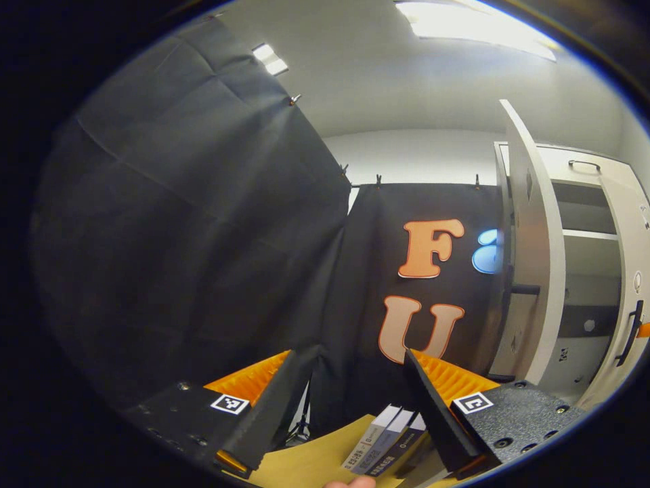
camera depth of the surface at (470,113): 54.6 in
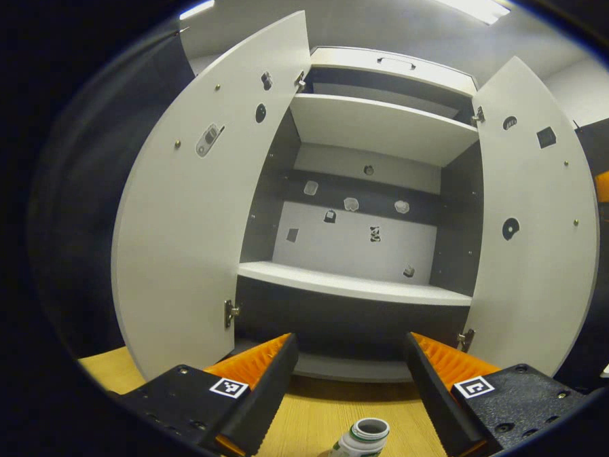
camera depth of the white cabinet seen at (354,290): 14.3 in
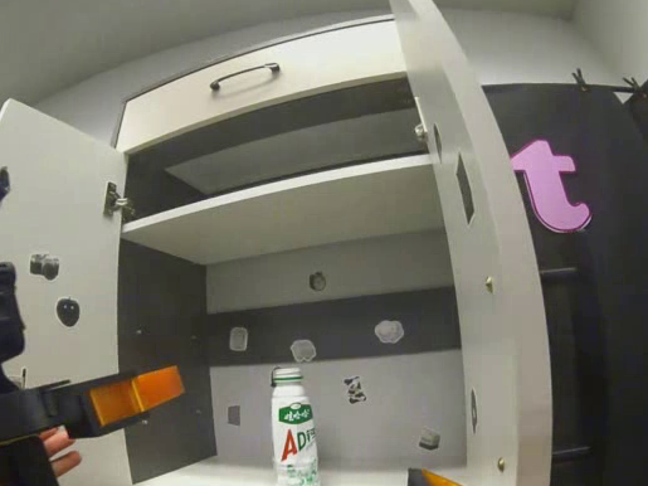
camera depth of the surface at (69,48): 71.6 in
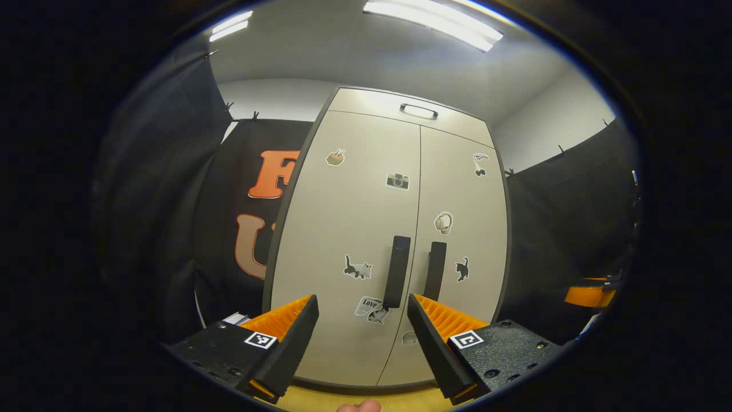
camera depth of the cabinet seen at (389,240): 13.1 in
